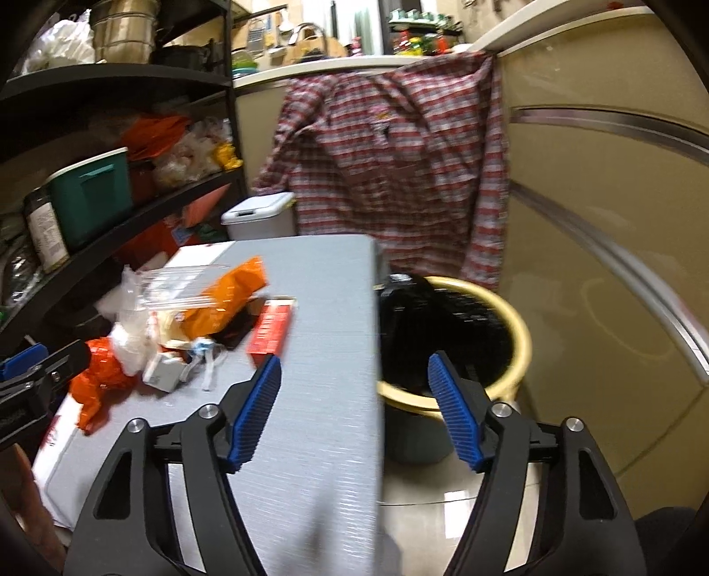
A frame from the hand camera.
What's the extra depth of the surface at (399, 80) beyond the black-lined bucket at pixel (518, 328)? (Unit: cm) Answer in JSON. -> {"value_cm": 26.7}
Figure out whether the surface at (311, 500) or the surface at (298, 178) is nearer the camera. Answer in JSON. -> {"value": "surface at (311, 500)"}
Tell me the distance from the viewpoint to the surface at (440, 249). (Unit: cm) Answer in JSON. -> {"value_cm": 88.4}
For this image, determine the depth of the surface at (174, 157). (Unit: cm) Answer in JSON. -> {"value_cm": 61.5}
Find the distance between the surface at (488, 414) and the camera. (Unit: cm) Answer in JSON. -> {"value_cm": 6.9}
